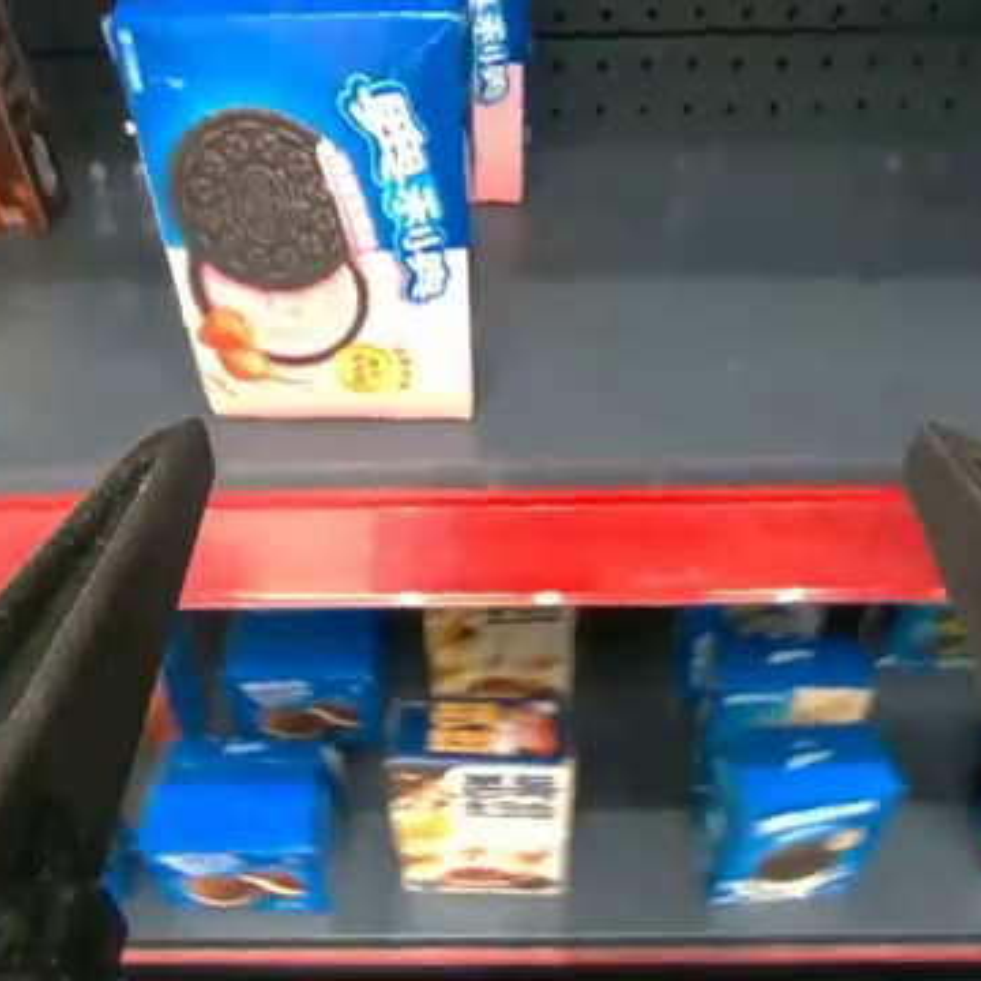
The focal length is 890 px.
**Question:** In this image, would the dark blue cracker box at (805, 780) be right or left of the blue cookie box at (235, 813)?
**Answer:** Right

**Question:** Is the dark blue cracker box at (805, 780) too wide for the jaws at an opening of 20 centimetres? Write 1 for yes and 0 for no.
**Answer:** 0

